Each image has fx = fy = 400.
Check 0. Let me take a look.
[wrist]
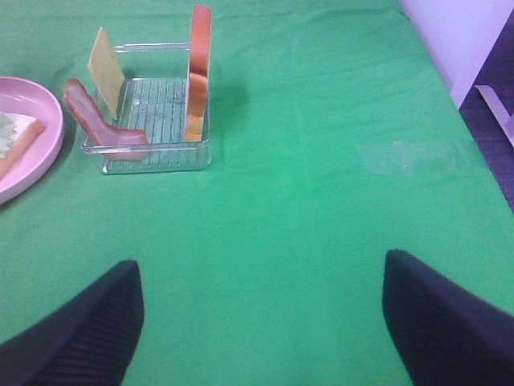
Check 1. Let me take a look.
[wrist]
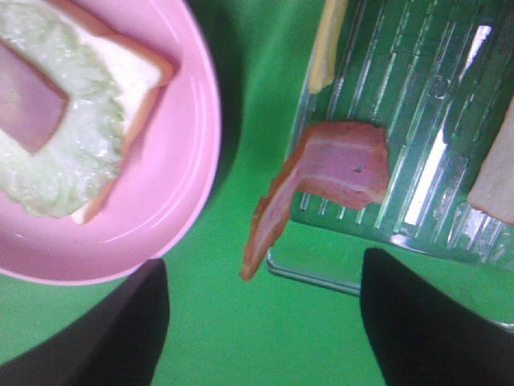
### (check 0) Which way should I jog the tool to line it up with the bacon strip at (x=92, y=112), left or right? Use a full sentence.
The lateral correction needed for the bacon strip at (x=92, y=112) is to the left.

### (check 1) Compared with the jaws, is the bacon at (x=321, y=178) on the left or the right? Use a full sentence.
To grasp the bacon at (x=321, y=178), the jaws have to slide right.

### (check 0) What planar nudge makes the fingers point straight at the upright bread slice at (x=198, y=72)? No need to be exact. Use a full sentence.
For the TCP to aim directly at the upright bread slice at (x=198, y=72), the required in-plane correction is 5 centimetres to the left and 3 centimetres up.

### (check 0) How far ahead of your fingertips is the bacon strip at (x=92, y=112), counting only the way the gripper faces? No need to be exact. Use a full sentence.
Along the gripper's pointing direction, the bacon strip at (x=92, y=112) lies ahead of the fingertips by 34 centimetres.

